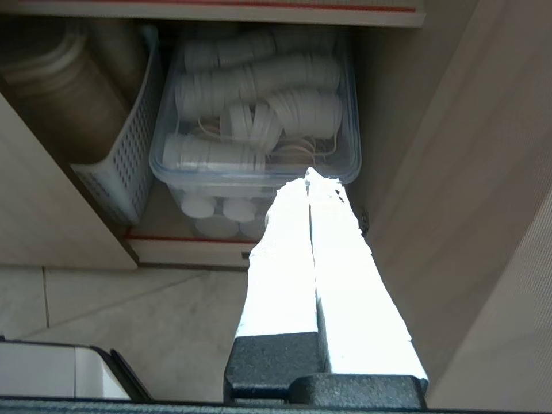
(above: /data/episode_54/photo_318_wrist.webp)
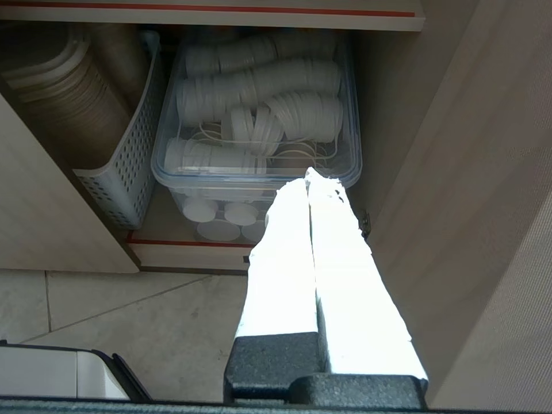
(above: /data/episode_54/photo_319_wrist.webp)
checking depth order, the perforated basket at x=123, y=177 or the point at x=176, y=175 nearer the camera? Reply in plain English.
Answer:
the point at x=176, y=175
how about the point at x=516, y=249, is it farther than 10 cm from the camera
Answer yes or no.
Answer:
yes
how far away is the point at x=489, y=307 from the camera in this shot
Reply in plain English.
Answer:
Roughly 28.1 cm.
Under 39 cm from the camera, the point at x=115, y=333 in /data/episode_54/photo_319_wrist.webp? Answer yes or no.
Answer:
no
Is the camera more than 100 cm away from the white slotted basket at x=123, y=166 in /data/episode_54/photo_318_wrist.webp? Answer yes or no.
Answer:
no
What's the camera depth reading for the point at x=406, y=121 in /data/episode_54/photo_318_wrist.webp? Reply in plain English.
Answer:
Approximately 43.5 cm.
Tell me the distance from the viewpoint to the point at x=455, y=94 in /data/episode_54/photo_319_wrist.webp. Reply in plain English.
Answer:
It's roughly 32.1 cm from the lens.
